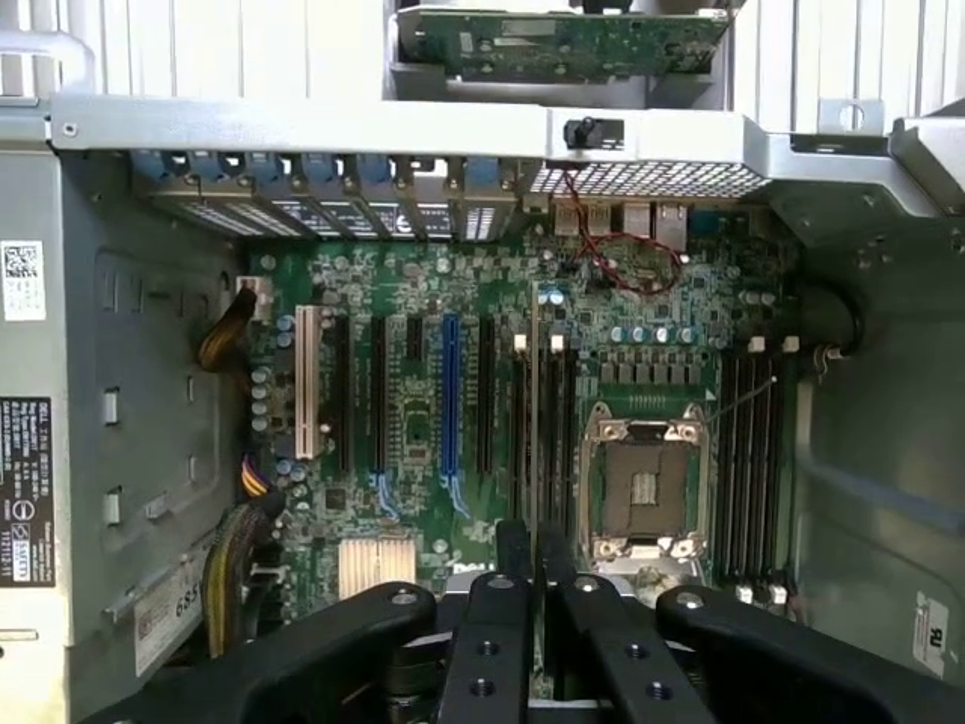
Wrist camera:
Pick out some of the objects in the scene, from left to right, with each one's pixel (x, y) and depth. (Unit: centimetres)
- black yellow cable bundle: [217, 352]; 27.8 cm
- black yellow cable bundle: [249, 525]; 27.4 cm
- black yellow cable bundle: [254, 484]; 31.3 cm
- white PCI slot: [308, 319]; 33.1 cm
- black RAM slot: [343, 374]; 34.3 cm
- beige heatsink: [364, 563]; 34.9 cm
- black RAM slot: [379, 326]; 33.9 cm
- black RAM slot: [415, 325]; 34.0 cm
- green circuit board: [422, 349]; 34.0 cm
- blue PCIe slot: [451, 326]; 33.8 cm
- green circuit board: [474, 46]; 30.4 cm
- black RAM slot: [487, 328]; 34.3 cm
- black RAM slot: [519, 380]; 34.7 cm
- black RAM slot: [551, 490]; 35.1 cm
- black RAM slot: [570, 362]; 34.3 cm
- red wire: [590, 243]; 33.5 cm
- black RAM slot: [726, 509]; 35.7 cm
- black RAM slot: [745, 427]; 35.2 cm
- black RAM slot: [760, 480]; 35.5 cm
- black RAM slot: [771, 564]; 36.0 cm

